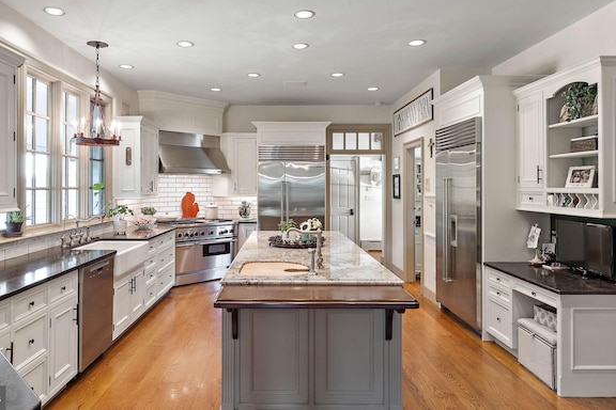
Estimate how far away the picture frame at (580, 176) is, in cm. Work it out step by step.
Opposite edges: (566, 177), (596, 177)
True size ≈ 23.5 cm
Apparent size = 596 - 566 = 30 px
Focal length ≈ 440 px
Distance = focal length · true size / apparent size = 440 · 23.5 / 30 = 344.7 cm
